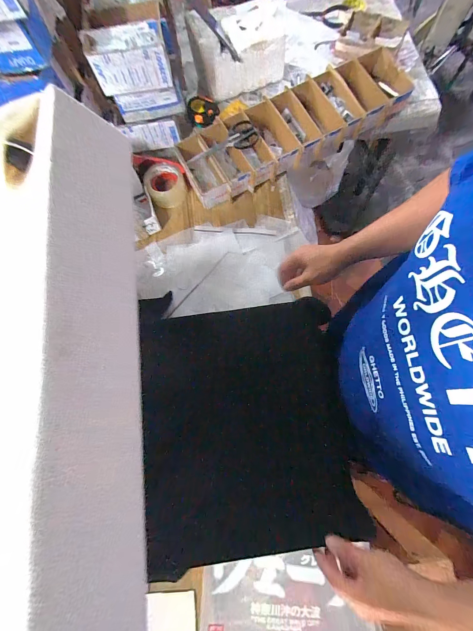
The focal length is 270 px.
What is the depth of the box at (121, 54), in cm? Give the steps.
Edge pixels: (89, 64), (166, 52)
Physical span ≈ 16.5 cm
Apparent span = √((166 − 89)² + (64 − 52)²) = 78 px
Distance = focal length × physical span / apparent span = 270 × 16.5 / 78 = 57.1 cm
